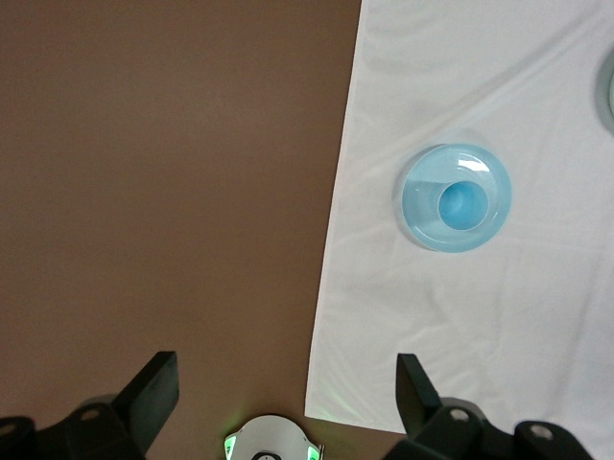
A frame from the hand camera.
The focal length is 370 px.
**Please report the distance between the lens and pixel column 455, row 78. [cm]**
59.6 cm.

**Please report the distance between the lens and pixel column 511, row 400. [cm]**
70.1 cm.

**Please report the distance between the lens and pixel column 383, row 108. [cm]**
60.9 cm.

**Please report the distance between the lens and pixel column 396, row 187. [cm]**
63.2 cm.

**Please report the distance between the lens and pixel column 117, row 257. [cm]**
67.3 cm.

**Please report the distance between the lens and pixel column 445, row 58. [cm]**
59.1 cm.

